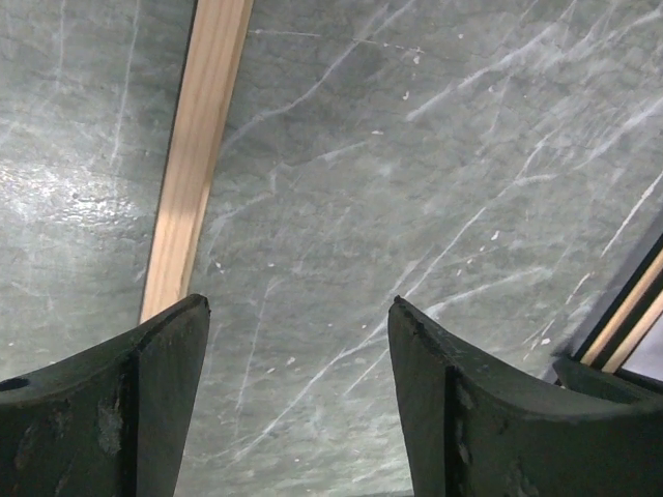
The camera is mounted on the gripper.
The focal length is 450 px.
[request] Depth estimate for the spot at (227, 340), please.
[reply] 245 mm
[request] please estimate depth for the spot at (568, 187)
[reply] 272 mm
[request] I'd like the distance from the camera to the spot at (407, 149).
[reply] 222 mm
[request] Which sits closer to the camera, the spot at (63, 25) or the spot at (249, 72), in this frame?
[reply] the spot at (63, 25)
